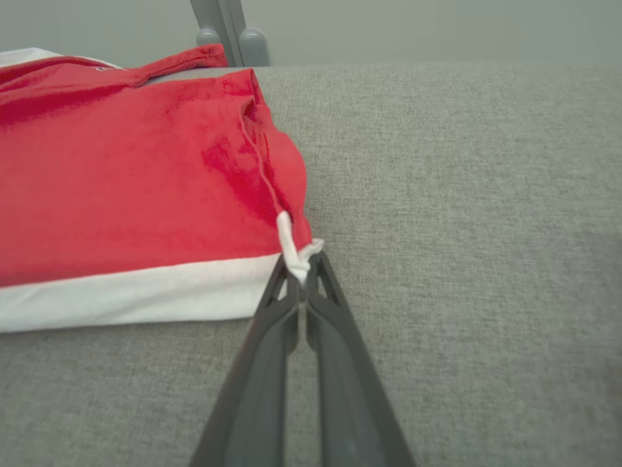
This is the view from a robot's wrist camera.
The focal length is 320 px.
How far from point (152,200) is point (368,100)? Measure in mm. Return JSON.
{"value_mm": 129}
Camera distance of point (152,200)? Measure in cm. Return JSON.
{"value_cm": 14.0}
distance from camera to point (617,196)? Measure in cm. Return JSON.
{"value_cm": 14.1}
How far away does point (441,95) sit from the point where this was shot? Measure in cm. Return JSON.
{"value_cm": 18.5}
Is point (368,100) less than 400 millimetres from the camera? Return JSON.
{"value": true}
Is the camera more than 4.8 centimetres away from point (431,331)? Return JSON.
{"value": true}
